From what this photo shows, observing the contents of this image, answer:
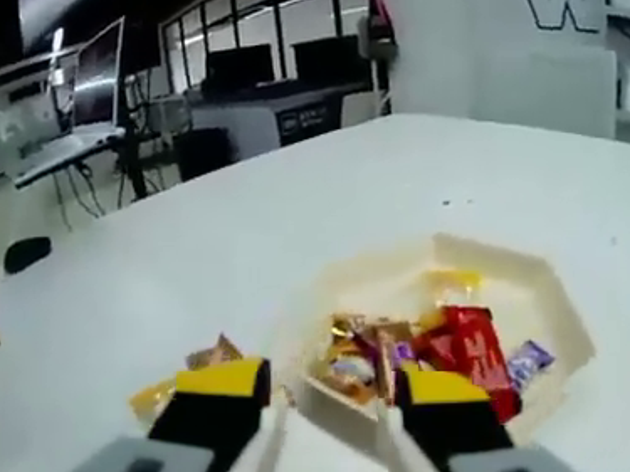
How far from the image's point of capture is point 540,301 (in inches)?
9.49

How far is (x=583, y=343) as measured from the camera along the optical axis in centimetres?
17.3

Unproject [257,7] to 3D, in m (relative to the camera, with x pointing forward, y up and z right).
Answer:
(3.707, 2.853, -0.753)

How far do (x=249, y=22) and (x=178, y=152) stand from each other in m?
2.501

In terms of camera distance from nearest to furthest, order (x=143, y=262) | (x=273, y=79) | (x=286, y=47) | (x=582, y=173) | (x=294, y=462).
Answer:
1. (x=294, y=462)
2. (x=143, y=262)
3. (x=582, y=173)
4. (x=273, y=79)
5. (x=286, y=47)

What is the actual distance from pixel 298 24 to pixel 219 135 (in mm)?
2013

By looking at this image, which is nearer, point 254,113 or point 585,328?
point 585,328

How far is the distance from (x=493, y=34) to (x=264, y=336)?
2537 mm

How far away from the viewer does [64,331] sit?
290 millimetres

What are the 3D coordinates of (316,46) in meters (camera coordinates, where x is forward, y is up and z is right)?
(3.098, 1.861, 0.006)

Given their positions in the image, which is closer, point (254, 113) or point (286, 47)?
point (254, 113)

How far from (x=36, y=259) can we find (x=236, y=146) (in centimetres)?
215.8

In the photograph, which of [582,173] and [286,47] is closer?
[582,173]

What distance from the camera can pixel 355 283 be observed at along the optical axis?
11.90 inches

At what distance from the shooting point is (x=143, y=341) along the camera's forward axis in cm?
28.1

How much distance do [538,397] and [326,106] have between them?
7.722 ft

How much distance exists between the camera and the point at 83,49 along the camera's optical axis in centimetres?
70.3

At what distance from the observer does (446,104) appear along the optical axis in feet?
7.400

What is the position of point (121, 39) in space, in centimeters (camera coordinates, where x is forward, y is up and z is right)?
(55.2, 38.6, -40.0)

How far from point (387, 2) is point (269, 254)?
2509mm

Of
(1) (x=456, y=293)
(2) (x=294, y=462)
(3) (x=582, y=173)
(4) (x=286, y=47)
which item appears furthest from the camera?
(4) (x=286, y=47)

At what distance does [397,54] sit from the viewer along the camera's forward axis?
7.491 feet

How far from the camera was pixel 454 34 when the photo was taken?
1.973 m
